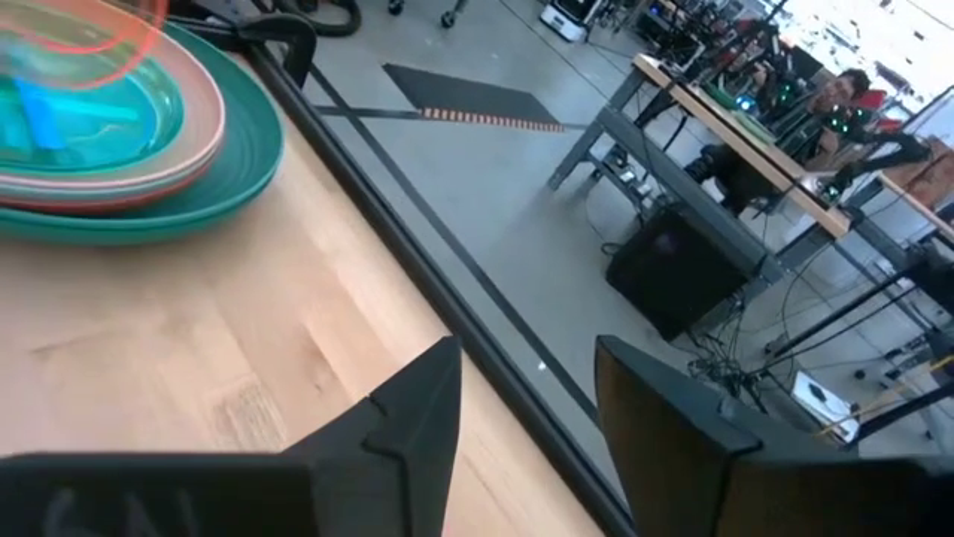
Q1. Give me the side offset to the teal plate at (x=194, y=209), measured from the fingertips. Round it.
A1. 20 cm to the left to line up with the teal plate at (x=194, y=209).

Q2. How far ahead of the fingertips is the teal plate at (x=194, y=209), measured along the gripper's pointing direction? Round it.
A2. Still 22 cm.

